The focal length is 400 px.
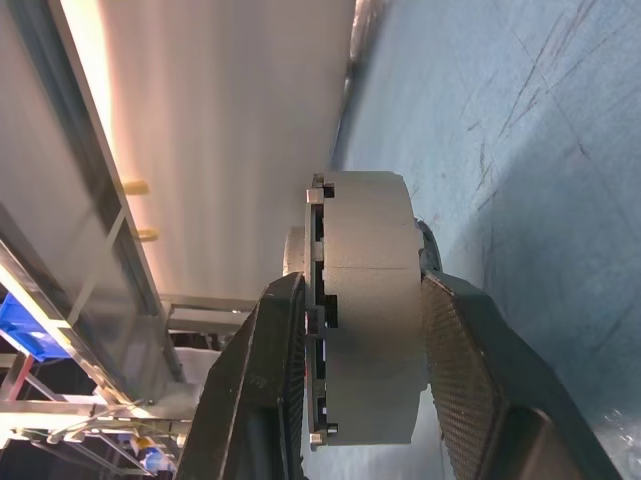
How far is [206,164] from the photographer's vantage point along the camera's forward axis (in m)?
0.776

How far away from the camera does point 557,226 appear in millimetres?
136

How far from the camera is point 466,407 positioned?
0.227 feet

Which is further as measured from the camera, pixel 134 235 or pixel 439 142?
pixel 134 235

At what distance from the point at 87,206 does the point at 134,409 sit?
0.558 m

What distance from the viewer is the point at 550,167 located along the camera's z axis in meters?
0.145

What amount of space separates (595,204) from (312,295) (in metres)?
0.092

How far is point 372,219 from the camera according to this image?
10.3 centimetres

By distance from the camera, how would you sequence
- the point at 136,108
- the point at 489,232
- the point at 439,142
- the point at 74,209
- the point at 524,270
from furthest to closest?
the point at 136,108 → the point at 74,209 → the point at 439,142 → the point at 489,232 → the point at 524,270

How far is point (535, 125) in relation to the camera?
0.157 m

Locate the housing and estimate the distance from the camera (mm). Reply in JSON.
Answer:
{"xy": [370, 300], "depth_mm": 94}

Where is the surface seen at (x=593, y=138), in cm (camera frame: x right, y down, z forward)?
(8.7, -3.4, 12.5)

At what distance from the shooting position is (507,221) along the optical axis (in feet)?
0.552

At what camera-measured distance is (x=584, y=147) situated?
0.128 m

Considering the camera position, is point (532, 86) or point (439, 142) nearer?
point (532, 86)

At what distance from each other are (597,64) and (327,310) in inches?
4.72

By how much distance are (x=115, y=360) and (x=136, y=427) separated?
263mm

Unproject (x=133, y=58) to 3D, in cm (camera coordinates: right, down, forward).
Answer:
(-28.5, -28.4, 59.8)
